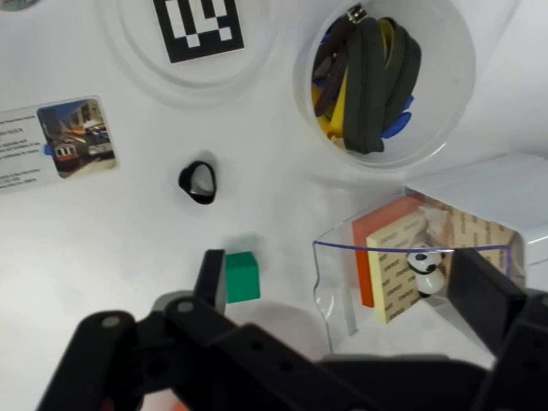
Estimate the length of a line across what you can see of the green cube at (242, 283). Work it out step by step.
True size ≈ 4.0 cm
Edge pixels: (240, 252), (244, 301)
Apparent size = √((244 − 240)² + (301 − 252)²) = 49 px
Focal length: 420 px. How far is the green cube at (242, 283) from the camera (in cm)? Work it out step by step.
Depth = focal length × true size ÷ apparent size = 420 × 4.0 ÷ 49 = 34.3 cm
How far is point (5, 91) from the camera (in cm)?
28.0
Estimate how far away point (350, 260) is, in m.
0.382
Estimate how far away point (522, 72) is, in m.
0.361
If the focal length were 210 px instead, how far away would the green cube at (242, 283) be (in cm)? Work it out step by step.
Depth = focal length × true size ÷ apparent size = 210 × 4.0 ÷ 49 = 17.1 cm
